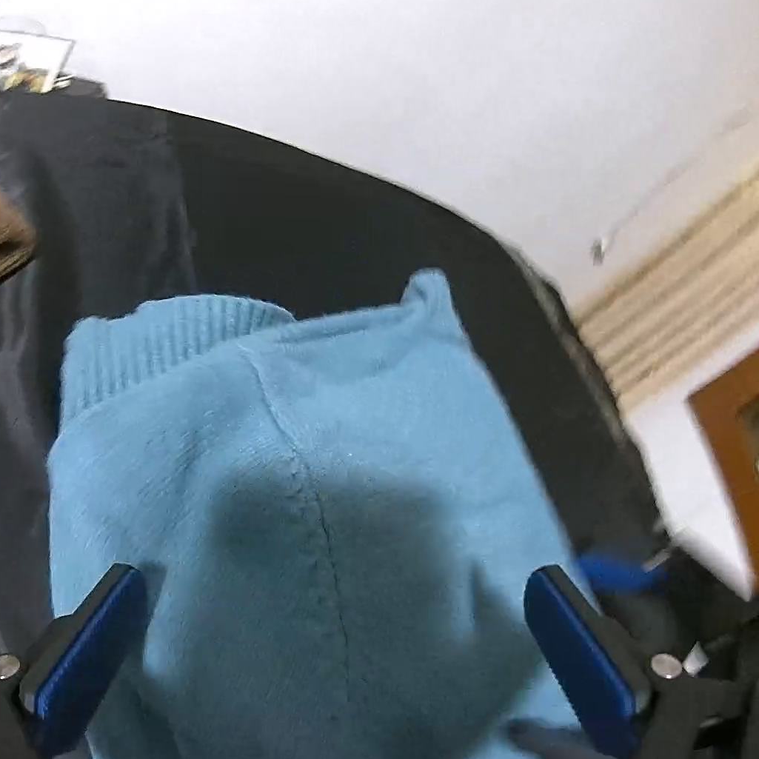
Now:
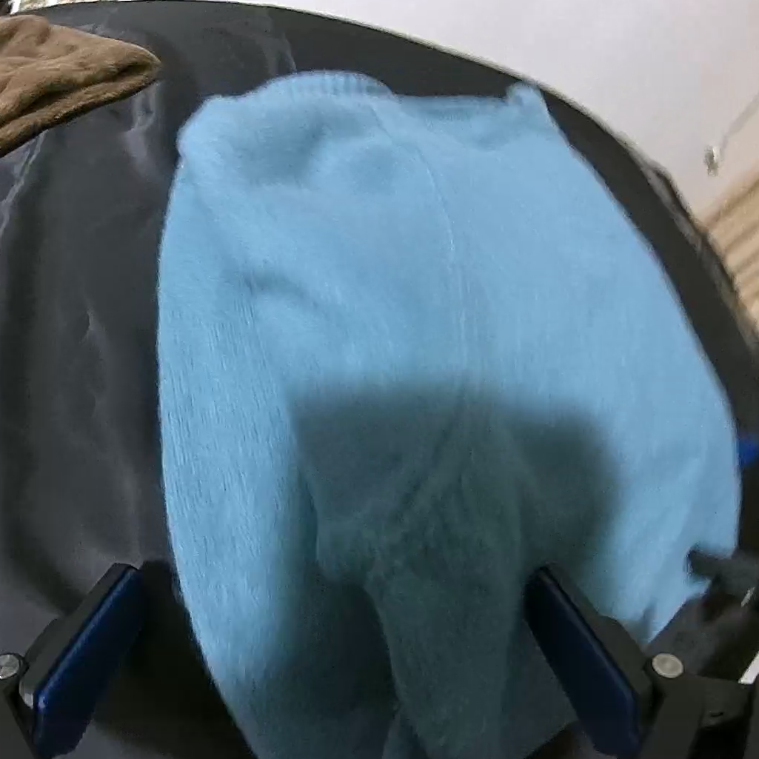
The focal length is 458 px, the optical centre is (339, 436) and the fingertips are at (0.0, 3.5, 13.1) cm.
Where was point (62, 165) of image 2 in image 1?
out of view
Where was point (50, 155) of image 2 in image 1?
out of view
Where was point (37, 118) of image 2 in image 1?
out of view
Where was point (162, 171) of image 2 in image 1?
[39, 436]
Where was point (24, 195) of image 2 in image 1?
out of view
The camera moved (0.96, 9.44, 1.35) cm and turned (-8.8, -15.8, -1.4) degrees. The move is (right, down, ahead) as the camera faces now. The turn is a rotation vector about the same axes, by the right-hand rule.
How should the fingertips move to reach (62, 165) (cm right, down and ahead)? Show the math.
Match in image 1: out of view, so can't triangulate
Estimated depth ≈ 17.1 cm
Right of the camera ≈ -14.1 cm
Down from the camera ≈ -13.8 cm
From the fingertips = (right, down, depth) − fingertips = (-14.1, -13.8, 17.1) − (0.0, 3.5, 13.1) = (-14.1, -17.3, 4.0) cm
Between the fingers? no
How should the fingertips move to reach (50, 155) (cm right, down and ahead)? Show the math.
Match in image 1: out of view, so can't triangulate
Estimated depth ≈ 16.9 cm
Right of the camera ≈ -15.0 cm
Down from the camera ≈ -14.7 cm
From the fingertips = (right, down, depth) − fingertips = (-15.0, -14.7, 16.9) − (0.0, 3.5, 13.1) = (-15.0, -18.2, 3.8) cm
Between the fingers? no
